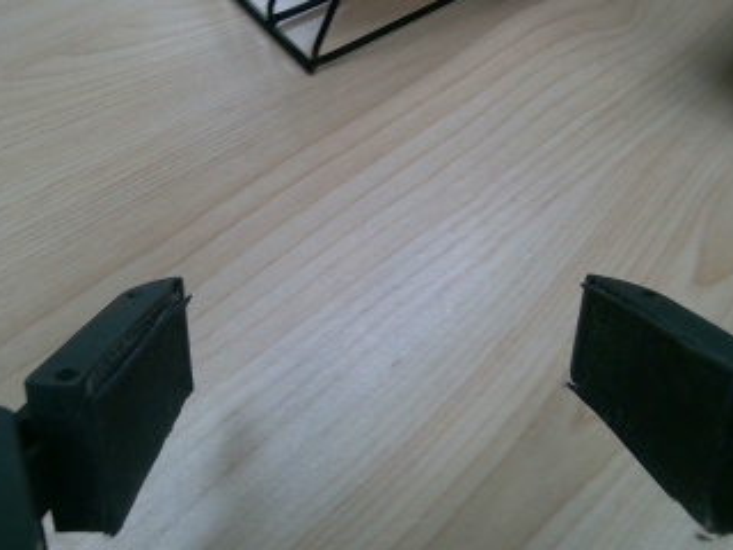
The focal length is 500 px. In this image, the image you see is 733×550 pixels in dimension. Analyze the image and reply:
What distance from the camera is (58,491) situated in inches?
2.47

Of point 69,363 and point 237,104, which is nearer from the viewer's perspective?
point 69,363

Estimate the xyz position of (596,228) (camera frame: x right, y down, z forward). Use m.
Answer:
(0.084, -0.017, 0.188)

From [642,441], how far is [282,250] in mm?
117

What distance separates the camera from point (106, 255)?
0.160m

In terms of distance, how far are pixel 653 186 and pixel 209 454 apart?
188 millimetres

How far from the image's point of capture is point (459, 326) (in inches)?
6.46

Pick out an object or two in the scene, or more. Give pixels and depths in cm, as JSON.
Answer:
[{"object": "rack", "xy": [324, 35], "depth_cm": 20.1}]

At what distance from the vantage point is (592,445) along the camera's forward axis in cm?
15.2

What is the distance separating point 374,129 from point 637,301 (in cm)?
13.5

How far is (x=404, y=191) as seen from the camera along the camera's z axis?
18.6cm

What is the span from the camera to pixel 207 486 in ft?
0.436

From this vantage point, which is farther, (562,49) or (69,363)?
(562,49)

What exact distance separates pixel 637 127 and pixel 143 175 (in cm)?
19.9

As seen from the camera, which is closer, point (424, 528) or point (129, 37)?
point (424, 528)

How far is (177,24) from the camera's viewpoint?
21.2 cm

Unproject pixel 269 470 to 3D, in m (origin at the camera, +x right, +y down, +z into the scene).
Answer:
(-0.027, 0.055, 0.137)

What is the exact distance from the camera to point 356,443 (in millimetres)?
144
